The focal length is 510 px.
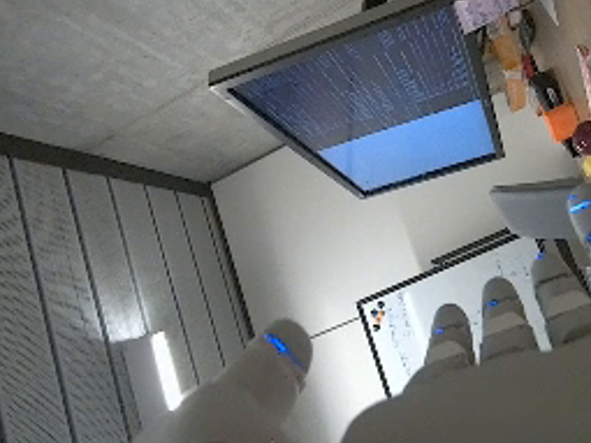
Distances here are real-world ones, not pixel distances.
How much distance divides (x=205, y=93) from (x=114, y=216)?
1.842 ft

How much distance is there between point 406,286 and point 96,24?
1.303 meters

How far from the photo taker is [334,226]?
96.97 inches

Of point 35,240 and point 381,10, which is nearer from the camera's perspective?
point 381,10

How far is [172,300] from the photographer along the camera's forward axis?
7.187 feet

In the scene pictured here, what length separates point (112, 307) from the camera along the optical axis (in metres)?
1.931

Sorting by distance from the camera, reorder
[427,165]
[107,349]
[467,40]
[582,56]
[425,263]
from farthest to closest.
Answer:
1. [425,263]
2. [107,349]
3. [427,165]
4. [467,40]
5. [582,56]

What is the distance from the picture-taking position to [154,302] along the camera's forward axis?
2106mm

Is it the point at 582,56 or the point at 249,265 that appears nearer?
the point at 582,56

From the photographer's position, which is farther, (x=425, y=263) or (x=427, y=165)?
(x=425, y=263)

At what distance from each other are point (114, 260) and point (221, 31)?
2.868ft

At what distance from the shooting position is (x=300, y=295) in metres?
2.504

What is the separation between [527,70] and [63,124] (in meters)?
1.509

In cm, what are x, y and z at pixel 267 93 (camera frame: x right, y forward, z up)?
(-3.4, 78.1, 17.3)

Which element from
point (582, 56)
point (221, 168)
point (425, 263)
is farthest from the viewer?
point (221, 168)

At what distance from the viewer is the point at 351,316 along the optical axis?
2.383 m

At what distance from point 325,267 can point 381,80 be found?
1742mm

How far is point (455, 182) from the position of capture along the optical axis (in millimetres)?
2229

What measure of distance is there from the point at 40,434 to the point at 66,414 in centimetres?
9.0

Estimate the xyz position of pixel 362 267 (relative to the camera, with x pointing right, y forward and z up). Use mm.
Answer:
(328, 2387, -200)

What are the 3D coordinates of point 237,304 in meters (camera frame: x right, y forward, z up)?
(-0.254, 2.550, -0.368)

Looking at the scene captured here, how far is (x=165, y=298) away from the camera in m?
2.165

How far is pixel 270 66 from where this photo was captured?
0.724 metres
